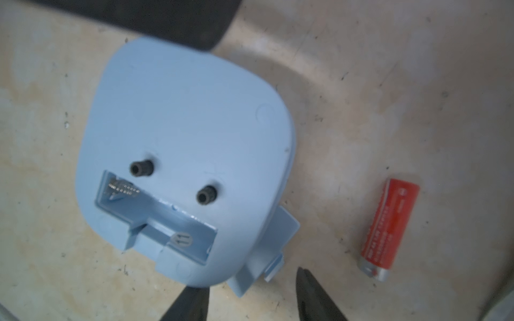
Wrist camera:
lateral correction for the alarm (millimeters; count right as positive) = -30
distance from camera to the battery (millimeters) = 85
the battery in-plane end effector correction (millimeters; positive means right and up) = 64, 26
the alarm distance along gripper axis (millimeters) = 9
